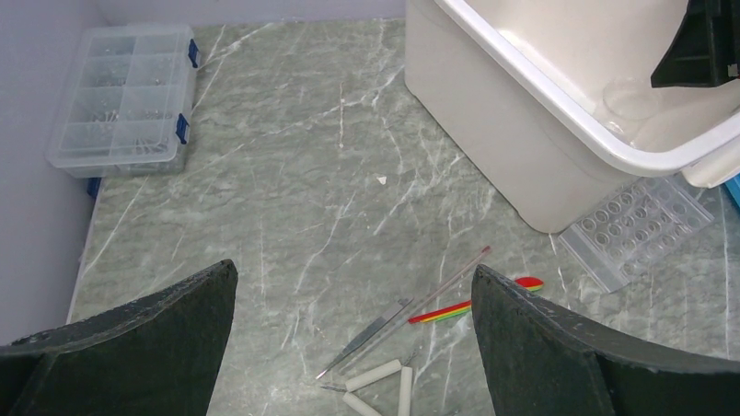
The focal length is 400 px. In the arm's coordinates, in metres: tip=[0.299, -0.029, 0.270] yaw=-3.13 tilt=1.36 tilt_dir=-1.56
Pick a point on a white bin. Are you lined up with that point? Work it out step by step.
White bin: pixel (513, 60)
Spot straight below the gripper: (359, 364)
Gap right in the picture ≈ 0.112 m
Gap up in the picture ≈ 0.196 m
Picture right, in the arm's axes = (cos(yaw), sin(yaw)) = (cos(-3.13), sin(-3.13)) = (-1.000, -0.012)
Picture up, in the arm's axes = (-sin(yaw), cos(yaw)) = (0.012, -1.000)
Move = gap right × picture right + gap up × picture up = 0.112 × (-1.000, -0.012) + 0.196 × (0.012, -1.000) = (-0.110, -0.197) m
Target = tip + move = (0.299, -0.029) + (-0.110, -0.197) = (0.189, -0.226) m
Length of the move = √((-0.110)² + (-0.197)²) = 0.226 m
Lined up (within 0.02 m)? 0.226 ≥ 0.02, so no
